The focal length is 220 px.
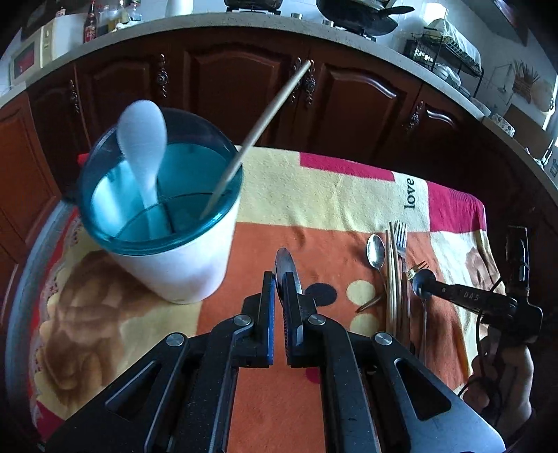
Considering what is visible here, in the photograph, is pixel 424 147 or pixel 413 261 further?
pixel 424 147

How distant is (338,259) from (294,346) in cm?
19.3

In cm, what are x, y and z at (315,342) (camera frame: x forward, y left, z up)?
(7.3, -1.5, -4.4)

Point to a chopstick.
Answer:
(258,122)

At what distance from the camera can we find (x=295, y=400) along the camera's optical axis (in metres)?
0.143

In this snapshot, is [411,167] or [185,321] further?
[411,167]

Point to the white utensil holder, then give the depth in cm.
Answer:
(167,223), 14.1 cm

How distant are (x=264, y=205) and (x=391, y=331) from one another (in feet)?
0.699

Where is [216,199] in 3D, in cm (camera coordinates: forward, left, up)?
(12.8, 3.7, 1.7)

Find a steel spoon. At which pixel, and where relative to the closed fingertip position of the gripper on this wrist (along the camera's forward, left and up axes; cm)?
[284,267], offset (0.1, -0.6, 1.0)

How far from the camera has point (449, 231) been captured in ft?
1.034

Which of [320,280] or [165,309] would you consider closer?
[165,309]

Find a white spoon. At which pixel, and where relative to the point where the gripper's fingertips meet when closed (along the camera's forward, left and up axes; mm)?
(143, 146), offset (-11, 90, 90)

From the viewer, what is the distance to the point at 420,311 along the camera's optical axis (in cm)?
21.5

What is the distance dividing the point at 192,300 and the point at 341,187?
23.6cm

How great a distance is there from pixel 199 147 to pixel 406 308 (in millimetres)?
266

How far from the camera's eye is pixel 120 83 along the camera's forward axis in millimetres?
432

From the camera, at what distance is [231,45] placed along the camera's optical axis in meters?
0.418

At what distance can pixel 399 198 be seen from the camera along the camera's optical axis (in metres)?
0.303

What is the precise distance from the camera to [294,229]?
10.44 inches

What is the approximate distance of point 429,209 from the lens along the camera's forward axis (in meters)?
0.310
